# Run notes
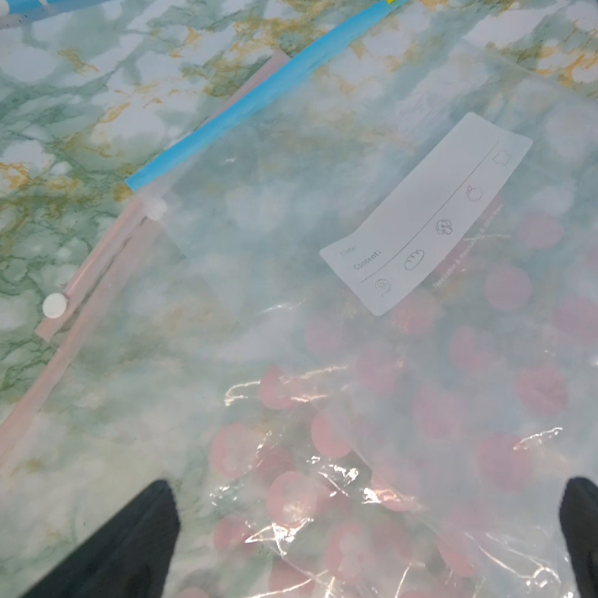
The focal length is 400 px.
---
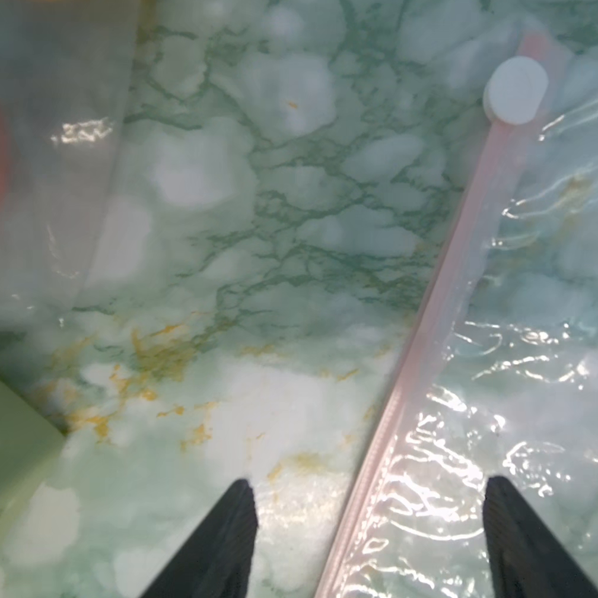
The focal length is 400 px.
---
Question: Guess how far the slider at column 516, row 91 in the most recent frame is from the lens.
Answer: about 4in

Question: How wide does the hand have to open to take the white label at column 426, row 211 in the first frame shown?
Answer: about 2in

